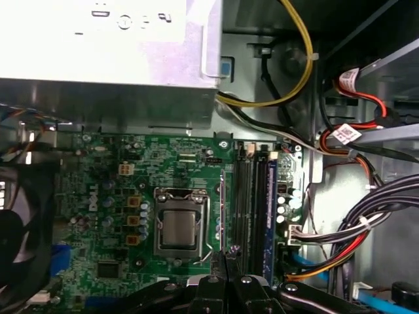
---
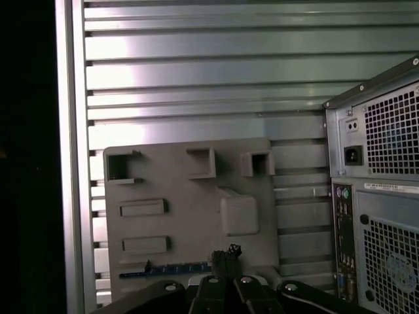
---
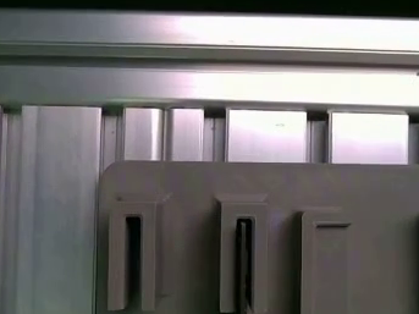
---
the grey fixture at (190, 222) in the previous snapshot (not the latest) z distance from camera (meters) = 0.333
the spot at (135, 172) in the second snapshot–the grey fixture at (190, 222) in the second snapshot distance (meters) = 0.095
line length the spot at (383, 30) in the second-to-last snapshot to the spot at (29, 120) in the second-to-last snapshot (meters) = 1.275
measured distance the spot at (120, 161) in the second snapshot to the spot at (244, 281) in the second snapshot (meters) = 0.254
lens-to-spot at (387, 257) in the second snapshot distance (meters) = 0.248
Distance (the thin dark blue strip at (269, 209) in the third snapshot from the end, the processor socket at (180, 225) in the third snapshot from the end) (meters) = 0.084
